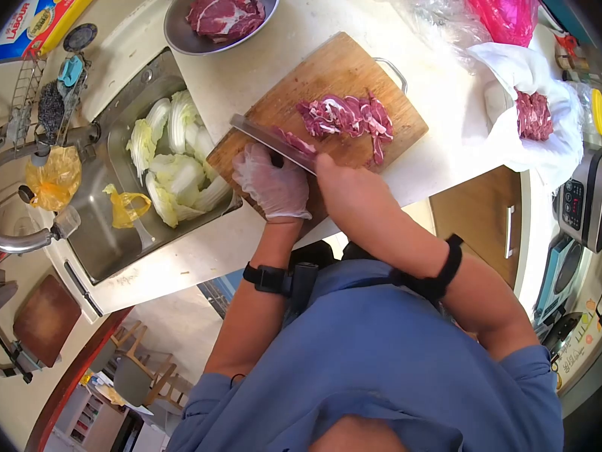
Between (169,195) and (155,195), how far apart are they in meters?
0.04

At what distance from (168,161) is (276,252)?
36.2cm

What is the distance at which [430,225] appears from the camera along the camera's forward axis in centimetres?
129.8

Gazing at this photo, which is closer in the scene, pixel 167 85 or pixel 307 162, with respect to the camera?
pixel 307 162

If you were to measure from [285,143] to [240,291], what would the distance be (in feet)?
0.73

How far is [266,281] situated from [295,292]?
4.5 cm

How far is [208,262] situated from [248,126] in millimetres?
294

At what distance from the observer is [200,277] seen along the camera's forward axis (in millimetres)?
479

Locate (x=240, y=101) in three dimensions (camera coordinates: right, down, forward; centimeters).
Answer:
(-10.1, -21.0, 34.2)

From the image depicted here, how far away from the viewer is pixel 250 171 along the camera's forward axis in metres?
0.31

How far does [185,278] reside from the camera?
48.0cm

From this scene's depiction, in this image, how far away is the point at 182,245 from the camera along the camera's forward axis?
44.5 cm

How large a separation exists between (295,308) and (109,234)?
81.0cm

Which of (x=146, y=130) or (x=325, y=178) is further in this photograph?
(x=146, y=130)

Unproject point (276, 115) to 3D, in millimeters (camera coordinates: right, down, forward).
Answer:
(-37, -173, 333)

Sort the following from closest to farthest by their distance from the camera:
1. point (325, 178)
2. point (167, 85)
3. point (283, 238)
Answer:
point (325, 178) → point (283, 238) → point (167, 85)

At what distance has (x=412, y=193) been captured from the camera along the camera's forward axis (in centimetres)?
38.3

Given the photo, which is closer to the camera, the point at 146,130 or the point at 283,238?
the point at 283,238

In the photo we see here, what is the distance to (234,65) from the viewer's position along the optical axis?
31.5 centimetres

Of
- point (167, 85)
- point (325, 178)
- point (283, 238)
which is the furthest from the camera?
point (167, 85)

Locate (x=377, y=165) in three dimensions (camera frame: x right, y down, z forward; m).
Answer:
(0.124, -0.098, 0.352)

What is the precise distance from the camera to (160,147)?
458mm

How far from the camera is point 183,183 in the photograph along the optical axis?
1.562ft
